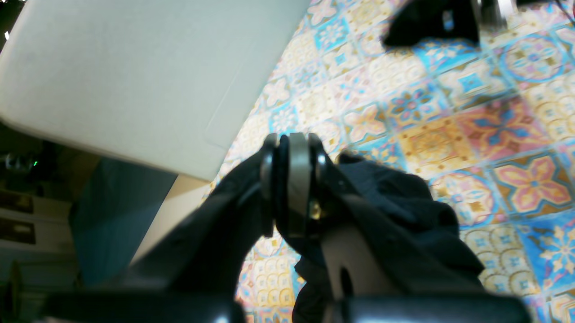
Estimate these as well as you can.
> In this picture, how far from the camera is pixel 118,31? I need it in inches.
It's 15.8 inches away.
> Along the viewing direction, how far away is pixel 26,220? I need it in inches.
94.4 inches, roughly.
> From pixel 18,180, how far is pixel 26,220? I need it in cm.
About 66.4 centimetres apart.
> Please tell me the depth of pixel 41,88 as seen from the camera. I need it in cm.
That's 36.6 centimetres.
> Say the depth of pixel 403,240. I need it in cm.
Roughly 6.3 centimetres from the viewpoint.
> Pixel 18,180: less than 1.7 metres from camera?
No
